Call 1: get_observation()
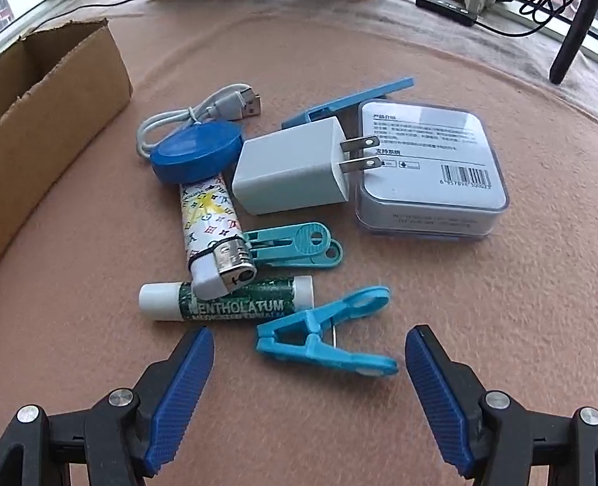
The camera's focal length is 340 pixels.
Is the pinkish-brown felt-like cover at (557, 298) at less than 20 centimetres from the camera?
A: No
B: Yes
B
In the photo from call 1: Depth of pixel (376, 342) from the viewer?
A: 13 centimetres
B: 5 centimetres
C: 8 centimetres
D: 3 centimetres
A
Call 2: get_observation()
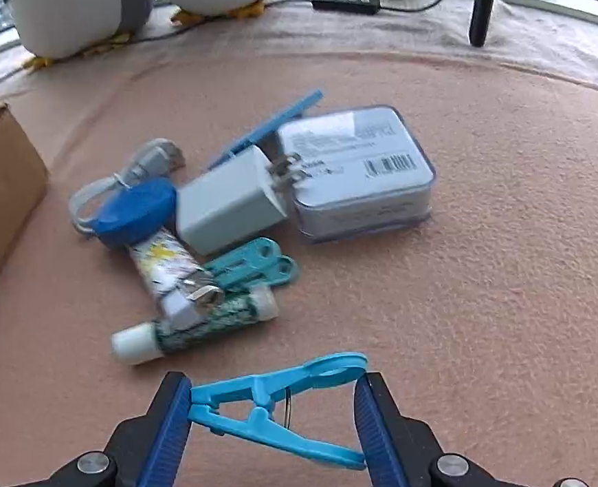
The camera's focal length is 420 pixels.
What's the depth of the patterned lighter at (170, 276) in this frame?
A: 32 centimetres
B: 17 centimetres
B
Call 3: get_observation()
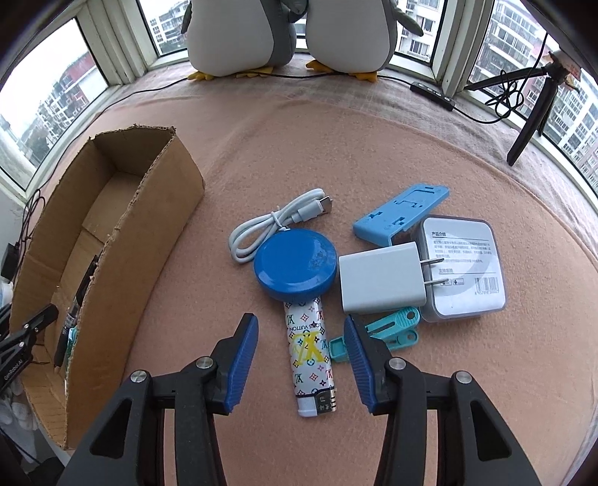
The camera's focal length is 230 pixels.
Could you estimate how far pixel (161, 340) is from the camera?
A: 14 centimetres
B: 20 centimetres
A
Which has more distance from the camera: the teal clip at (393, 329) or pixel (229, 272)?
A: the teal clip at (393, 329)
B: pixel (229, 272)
B
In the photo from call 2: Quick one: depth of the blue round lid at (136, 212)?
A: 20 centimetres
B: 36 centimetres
A
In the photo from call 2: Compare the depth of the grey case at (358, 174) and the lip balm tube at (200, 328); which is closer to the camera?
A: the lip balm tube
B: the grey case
A
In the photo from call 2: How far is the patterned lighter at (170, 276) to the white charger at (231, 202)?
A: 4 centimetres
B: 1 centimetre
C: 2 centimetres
A
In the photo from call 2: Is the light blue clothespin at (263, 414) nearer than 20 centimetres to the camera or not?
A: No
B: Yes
B
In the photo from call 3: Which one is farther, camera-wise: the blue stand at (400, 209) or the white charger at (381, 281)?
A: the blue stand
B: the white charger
A
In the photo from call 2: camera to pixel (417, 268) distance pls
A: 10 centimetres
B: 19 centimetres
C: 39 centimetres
B
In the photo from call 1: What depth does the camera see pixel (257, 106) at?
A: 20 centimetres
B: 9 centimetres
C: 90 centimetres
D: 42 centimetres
A
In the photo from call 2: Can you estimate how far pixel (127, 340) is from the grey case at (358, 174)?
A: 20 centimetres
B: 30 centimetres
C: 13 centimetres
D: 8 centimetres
C
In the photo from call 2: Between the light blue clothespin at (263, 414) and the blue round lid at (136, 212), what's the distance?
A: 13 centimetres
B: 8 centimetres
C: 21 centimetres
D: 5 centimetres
A
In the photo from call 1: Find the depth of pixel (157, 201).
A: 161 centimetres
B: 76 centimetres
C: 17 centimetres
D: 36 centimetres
C
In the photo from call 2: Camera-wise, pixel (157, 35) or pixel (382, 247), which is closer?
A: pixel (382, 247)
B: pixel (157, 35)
A
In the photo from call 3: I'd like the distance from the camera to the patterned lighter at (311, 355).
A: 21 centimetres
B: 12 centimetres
B
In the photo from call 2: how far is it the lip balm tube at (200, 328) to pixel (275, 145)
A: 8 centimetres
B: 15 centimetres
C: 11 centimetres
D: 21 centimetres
C
